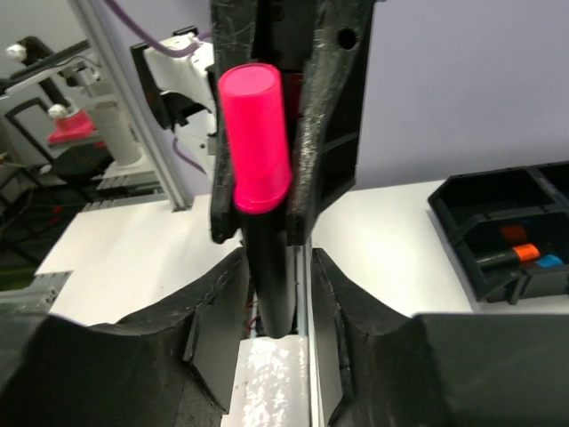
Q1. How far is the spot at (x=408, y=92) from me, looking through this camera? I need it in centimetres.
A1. roughly 69.4 cm

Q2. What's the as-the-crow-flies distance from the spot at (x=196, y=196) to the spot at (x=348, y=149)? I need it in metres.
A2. roughly 0.749 m

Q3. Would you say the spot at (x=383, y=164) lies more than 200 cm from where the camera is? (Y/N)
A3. N

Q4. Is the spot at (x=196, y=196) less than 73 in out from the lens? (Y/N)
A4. Y

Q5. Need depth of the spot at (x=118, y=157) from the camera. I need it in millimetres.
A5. roughly 1059 mm

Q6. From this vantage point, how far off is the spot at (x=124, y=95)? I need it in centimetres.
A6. roughly 67.3 cm

